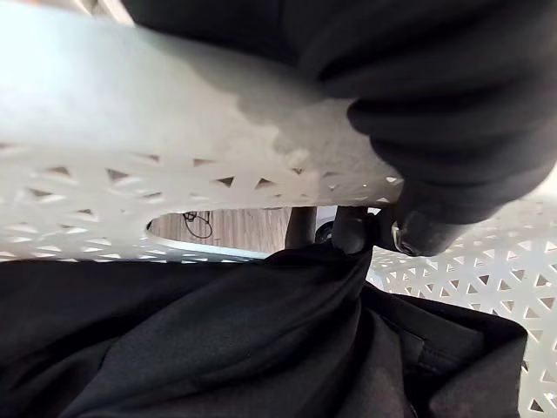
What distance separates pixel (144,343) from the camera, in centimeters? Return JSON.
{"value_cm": 7.3}

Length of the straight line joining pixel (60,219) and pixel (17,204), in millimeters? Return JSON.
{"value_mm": 11}

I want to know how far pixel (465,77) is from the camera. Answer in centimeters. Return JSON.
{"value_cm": 4.0}

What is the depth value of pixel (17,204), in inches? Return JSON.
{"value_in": 2.5}

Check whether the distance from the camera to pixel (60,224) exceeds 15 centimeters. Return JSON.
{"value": false}

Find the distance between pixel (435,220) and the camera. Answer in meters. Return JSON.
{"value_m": 0.073}

